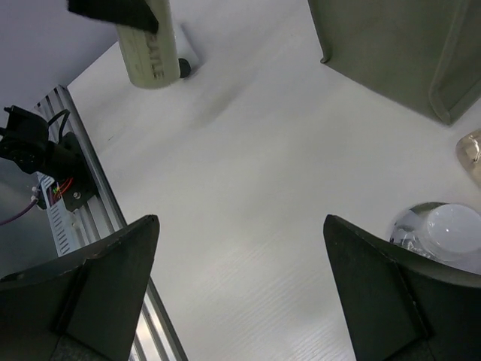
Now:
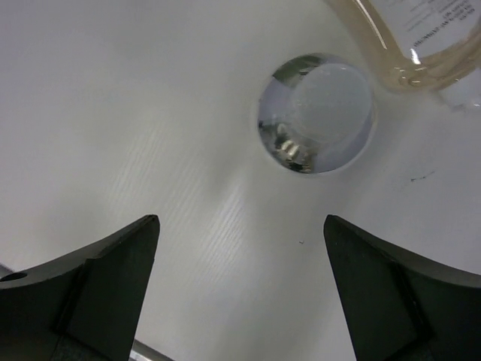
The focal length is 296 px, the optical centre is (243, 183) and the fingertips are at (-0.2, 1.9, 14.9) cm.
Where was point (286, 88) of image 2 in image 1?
[418, 218]
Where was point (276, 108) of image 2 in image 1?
[408, 230]
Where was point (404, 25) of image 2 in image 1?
out of view
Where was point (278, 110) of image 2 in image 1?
[409, 232]
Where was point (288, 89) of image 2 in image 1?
[420, 218]
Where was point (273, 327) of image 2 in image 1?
out of view
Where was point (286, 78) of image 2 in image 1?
[422, 211]
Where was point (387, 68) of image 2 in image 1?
out of view
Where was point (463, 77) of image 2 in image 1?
out of view
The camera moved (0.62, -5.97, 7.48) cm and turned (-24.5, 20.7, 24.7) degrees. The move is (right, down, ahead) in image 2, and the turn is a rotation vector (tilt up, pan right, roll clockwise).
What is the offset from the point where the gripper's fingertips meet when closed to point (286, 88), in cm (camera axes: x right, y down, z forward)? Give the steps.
Match in image 1: (418, 218)
Lens distortion: small
With the camera's turn undone = (418, 218) rotated by (24.5, -20.7, -24.7) degrees = (277, 42)
Parallax in y = 42 - 88 = -46 px
Pixels from centre = 42 - 183 = -141 px
Depth = (focal length * move down - pixels from centre * move ahead) / parallax = (296 * (-5.97) - (-141) * 7.48) / (-46) = (-1767.12 - (-1054.68)) / (-46) = -712.44 / (-46) = 15.5 cm
Right of the camera = (x - centre x) * depth / focal length = (286 - 243) * 15.5 / 296 = 2.3 cm
Down from the camera = (y - centre y) * depth / focal length = (88 - 183) * 15.5 / 296 = -5.0 cm
From the fingertips = (right, down, depth) - fingertips = (2.3, -5.0, 15.5) - (-0.2, 1.9, 14.9) = (2.5, -6.9, 0.6) cm
Between the fingers? no
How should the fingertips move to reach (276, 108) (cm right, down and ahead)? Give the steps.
Match in image 1: (408, 230)
Lens distortion: small
With the camera's turn undone = (408, 230) rotated by (24.5, -20.7, -24.7) degrees = (272, 57)
Parallax in y = 57 - 108 = -51 px
Pixels from centre = 57 - 183 = -126 px
Depth = (focal length * move down - pixels from centre * move ahead) / parallax = (296 * (-5.97) - (-126) * 7.48) / (-51) = (-1767.12 - (-942.48)) / (-51) = -824.64 / (-51) = 16.2 cm
Right of the camera = (x - centre x) * depth / focal length = (276 - 243) * 16.2 / 296 = 1.8 cm
Down from the camera = (y - centre y) * depth / focal length = (108 - 183) * 16.2 / 296 = -4.1 cm
From the fingertips = (right, down, depth) - fingertips = (1.8, -4.1, 16.2) - (-0.2, 1.9, 14.9) = (2.0, -6.0, 1.3) cm
Between the fingers? no
